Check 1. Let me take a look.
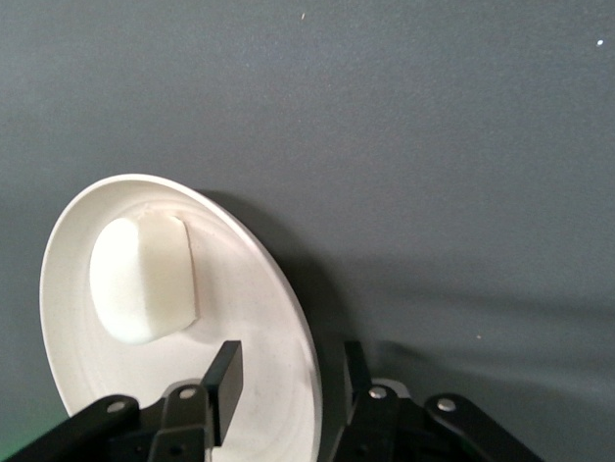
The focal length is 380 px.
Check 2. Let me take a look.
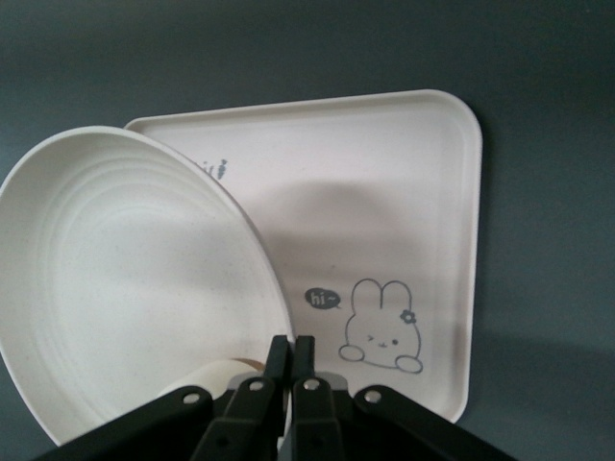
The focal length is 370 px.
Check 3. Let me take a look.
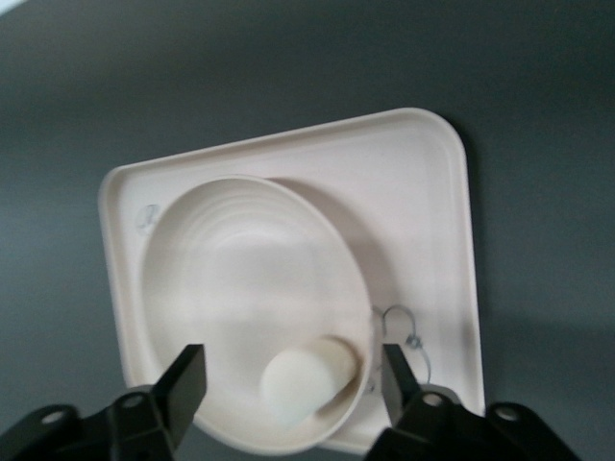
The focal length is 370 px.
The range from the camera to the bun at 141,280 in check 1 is 171 mm.
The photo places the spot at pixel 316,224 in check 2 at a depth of 271 mm.
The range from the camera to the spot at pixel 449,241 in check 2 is 234 mm.
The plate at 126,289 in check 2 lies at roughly 216 mm from the camera.
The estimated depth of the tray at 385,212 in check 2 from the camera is 250 mm.
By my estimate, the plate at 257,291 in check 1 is 178 mm from the camera.
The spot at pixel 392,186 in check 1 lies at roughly 156 mm from the camera.
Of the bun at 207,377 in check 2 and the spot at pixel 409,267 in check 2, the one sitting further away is the spot at pixel 409,267 in check 2.
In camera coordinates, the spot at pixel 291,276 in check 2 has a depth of 282 mm.
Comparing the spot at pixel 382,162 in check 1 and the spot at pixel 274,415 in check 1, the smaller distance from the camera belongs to the spot at pixel 382,162 in check 1.
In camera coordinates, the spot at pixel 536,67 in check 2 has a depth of 211 mm.
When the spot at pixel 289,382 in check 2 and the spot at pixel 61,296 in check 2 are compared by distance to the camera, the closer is the spot at pixel 289,382 in check 2.
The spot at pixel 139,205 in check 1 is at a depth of 205 mm.
